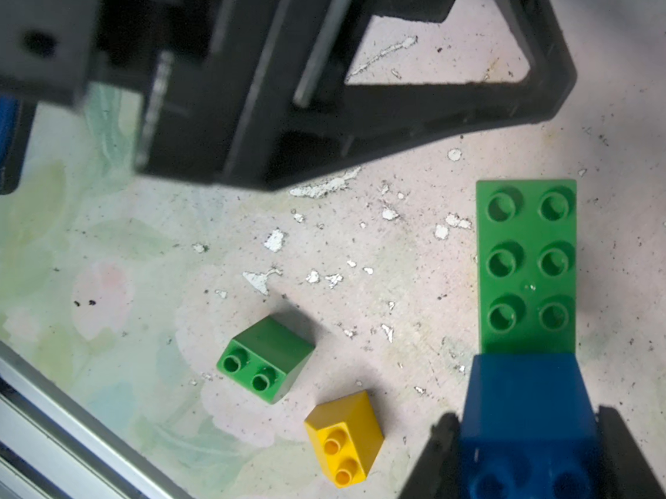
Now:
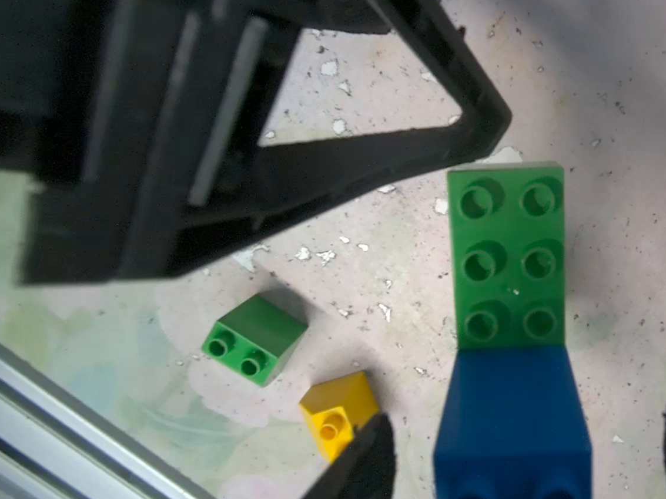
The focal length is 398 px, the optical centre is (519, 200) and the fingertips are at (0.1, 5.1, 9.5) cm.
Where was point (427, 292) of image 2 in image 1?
[427, 313]
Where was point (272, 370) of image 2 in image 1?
[280, 388]
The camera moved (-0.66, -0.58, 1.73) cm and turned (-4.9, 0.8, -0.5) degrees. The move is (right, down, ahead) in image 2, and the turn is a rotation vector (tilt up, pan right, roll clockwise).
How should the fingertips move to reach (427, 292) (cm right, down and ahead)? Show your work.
In image 1: (427, 313)
Lens distortion: small, but non-square pixels can throw off triangulation
Depth ≈ 21.4 cm
Right of the camera ≈ -4.9 cm
Down from the camera ≈ 4.6 cm
From the fingertips = (right, down, depth) - fingertips = (-4.9, 4.6, 21.4) - (0.1, 5.1, 9.5) = (-5.0, -0.5, 11.9) cm
Between the fingers? no
